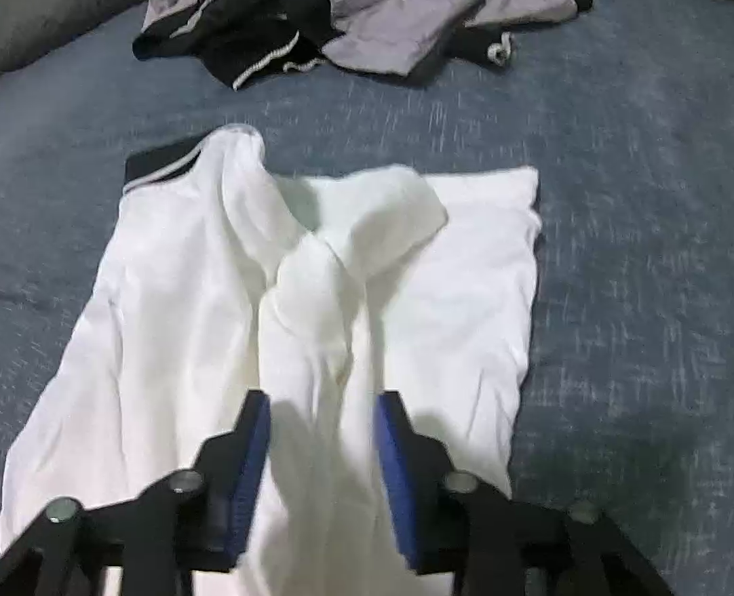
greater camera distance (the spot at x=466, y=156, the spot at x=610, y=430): the spot at x=466, y=156
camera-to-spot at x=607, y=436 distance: 0.14 m
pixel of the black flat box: not visible
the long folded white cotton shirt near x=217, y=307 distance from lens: 0.16 m
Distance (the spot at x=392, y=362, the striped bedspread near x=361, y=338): no striped bedspread in this image
